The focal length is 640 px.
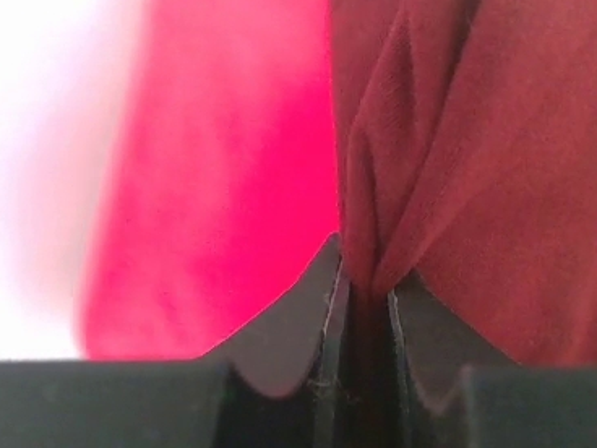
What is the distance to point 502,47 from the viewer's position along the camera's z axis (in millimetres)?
113

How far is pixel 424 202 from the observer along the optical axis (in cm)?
11.1

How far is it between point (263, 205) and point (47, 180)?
0.302ft

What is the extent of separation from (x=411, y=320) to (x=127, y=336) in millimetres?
201

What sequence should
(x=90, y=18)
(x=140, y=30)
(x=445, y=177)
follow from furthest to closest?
(x=140, y=30)
(x=90, y=18)
(x=445, y=177)

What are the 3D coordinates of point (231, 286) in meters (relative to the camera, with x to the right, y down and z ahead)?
(-0.026, 0.024, 0.260)

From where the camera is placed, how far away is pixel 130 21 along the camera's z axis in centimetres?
29.4

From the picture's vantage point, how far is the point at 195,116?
27.0cm

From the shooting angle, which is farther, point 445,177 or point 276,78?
point 276,78

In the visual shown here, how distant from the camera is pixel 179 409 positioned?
38 mm

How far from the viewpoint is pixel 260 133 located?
0.849ft

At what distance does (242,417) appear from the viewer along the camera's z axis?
1.75 inches

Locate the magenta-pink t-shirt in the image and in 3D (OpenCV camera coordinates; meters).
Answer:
(214, 151), at (-0.034, -0.030, 0.265)

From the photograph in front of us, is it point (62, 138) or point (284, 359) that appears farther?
point (62, 138)

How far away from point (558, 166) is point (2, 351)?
0.761ft

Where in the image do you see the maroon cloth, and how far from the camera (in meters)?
(579, 119), 0.145 meters

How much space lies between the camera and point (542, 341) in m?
0.155

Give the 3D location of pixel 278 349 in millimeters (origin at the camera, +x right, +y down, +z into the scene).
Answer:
(-2, 16, 85)

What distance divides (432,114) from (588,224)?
2.66 inches
